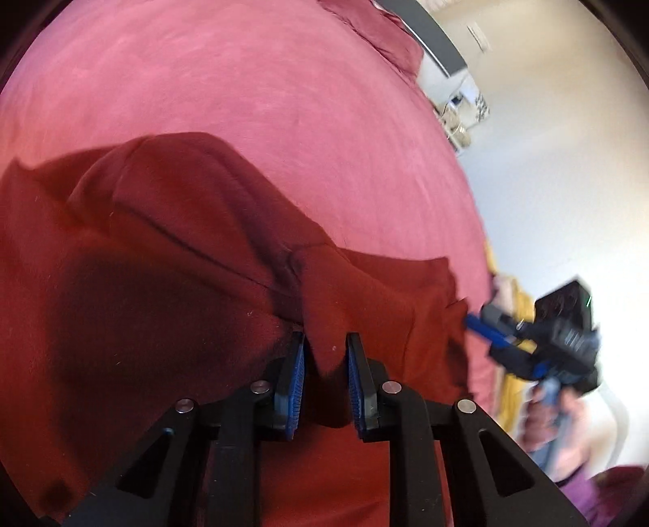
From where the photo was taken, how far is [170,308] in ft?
0.322

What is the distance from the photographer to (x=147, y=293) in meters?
0.091

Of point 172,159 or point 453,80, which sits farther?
point 453,80

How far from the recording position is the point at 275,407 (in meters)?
0.069

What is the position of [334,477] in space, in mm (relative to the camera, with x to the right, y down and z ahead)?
(6, 132, 120)

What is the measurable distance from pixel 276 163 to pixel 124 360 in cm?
15.5

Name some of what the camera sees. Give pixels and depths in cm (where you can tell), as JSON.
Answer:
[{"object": "dark red garment", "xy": [162, 264], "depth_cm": 9.8}, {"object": "maroon cloth", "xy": [388, 37]}, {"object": "pink bed cover", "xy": [243, 81], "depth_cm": 16.5}]

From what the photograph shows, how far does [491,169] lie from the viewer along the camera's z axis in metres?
1.350

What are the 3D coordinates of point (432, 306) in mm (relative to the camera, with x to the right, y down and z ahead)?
(114, 36, 245)

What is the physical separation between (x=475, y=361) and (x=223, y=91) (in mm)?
475

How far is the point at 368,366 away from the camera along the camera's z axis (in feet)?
0.297

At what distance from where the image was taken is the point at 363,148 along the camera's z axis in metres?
0.260

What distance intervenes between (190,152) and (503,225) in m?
1.683

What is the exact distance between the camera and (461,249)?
41.6 cm

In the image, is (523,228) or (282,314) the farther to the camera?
(523,228)

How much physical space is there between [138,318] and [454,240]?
44.5cm

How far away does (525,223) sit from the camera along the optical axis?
3.731 feet
